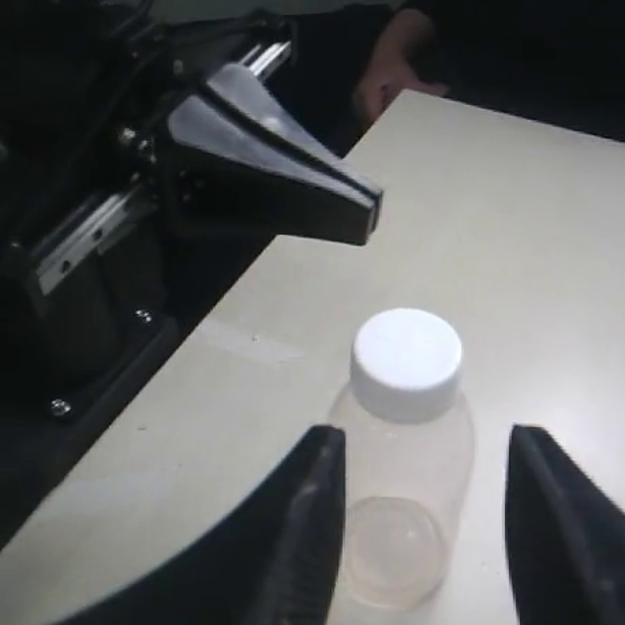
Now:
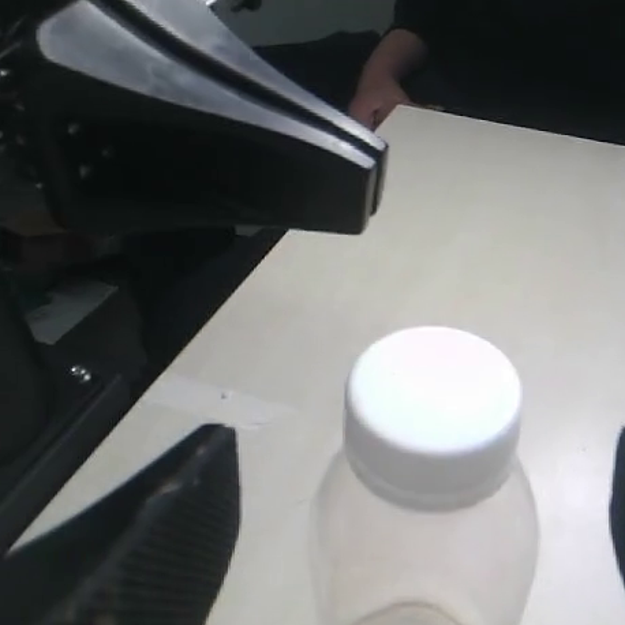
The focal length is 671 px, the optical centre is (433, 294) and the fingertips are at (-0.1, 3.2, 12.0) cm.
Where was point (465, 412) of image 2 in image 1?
[426, 364]
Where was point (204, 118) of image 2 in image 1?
[268, 174]
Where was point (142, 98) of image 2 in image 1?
[232, 161]
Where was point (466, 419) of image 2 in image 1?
[426, 369]
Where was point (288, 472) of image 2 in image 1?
[304, 400]
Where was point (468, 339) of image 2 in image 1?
[431, 319]
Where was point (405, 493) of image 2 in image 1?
[387, 412]
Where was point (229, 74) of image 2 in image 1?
[283, 143]
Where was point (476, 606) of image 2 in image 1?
[431, 491]
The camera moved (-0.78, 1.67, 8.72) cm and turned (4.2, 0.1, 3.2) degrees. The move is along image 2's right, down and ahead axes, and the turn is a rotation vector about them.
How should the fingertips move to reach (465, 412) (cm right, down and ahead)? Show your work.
Same point in image 1: (426, 364)
Lens distortion: small
Corrected for the turn = (426, 364) rotated by (-4.2, -0.1, -3.2) degrees = (430, 414)
Disparity in x = 430 - 465 = -35 px
Pixels from centre = 430 - 433 = -3 px
Depth = (focal length * move right - pixels from centre * move ahead) / disparity = (671 * (-0.78) - (-3) * 8.72) / (-35) = (-523.38 - (-26.16)) / (-35) = -497.22 / (-35) = 14.2 cm
Right of the camera = (x - centre x) * depth / focal length = (465 - 433) * 14.2 / 671 = 0.7 cm
Down from the camera = (y - centre y) * depth / focal length = (412 - 294) * 14.2 / 671 = 2.5 cm
From the fingertips = (right, down, depth) - fingertips = (0.7, 2.5, 14.2) - (-0.1, 3.2, 12.0) = (0.8, -0.7, 2.2) cm
Is that point where the fingertips would close? no
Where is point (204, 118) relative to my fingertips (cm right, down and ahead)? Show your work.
Same point in image 1: (268, 174)
Lens distortion: small
Corrected for the turn = (268, 174) rotated by (-4.2, -0.1, -3.2) degrees = (263, 233)
Disparity in y = 233 - 118 = 115 px
Pixels from centre = 233 - 294 = -61 px
Depth = (focal length * move down - pixels from centre * move ahead) / disparity = (671 * 1.67 - (-61) * 8.72) / 115 = (1120.57 - (-531.92)) / 115 = 1652.49 / 115 = 14.4 cm
Right of the camera = (x - centre x) * depth / focal length = (204 - 433) * 14.4 / 671 = -4.9 cm
Down from the camera = (y - centre y) * depth / focal length = (118 - 294) * 14.4 / 671 = -3.8 cm
From the fingertips = (right, down, depth) - fingertips = (-4.9, -3.8, 14.4) - (-0.1, 3.2, 12.0) = (-4.8, -7.0, 2.4) cm
Is that point where the fingertips would close? no
